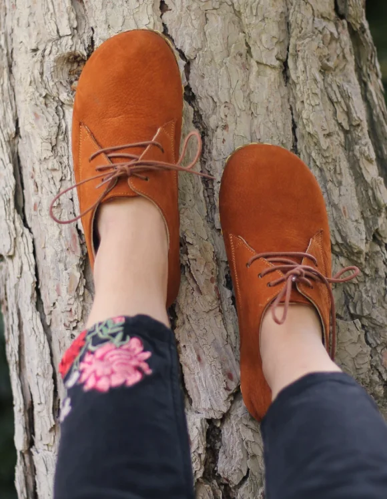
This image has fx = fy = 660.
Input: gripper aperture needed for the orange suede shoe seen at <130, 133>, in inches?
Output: 4.3
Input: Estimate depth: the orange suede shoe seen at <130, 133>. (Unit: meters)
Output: 0.585
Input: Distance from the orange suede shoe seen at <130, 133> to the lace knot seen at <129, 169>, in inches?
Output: 1.6
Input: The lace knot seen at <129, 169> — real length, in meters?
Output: 0.139
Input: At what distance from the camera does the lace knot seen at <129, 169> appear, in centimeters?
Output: 56.3
